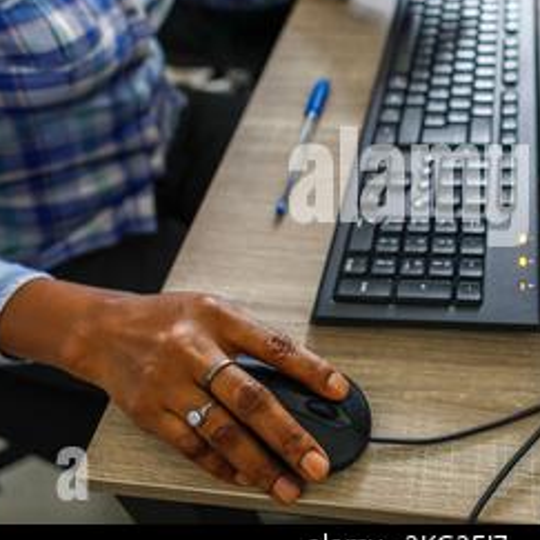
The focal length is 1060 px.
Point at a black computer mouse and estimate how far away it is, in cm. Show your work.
Pixel: (321, 414)
Edges: (241, 356), (365, 445)
Span in the image = sqrt((365 - 241)**2 + (445 - 356)**2) = 153 px
Real span ~ 9.6 cm
Depth = focal length * real span / span in the image = 1060 * 9.6 / 153 = 66.5 cm
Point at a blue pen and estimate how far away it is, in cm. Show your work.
Pixel: (305, 138)
Edges: (278, 216), (323, 78)
Span in the image = sqrt((323 - 278)**2 + (216 - 78)**2) = 145 px
Real span ~ 12.4 cm
Depth = focal length * real span / span in the image = 1060 * 12.4 / 145 = 90.6 cm
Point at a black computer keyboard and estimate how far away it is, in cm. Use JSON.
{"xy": [447, 167], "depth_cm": 79.5}
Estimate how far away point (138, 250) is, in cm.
99.8
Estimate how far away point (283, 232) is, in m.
0.80
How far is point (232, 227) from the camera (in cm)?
80.7
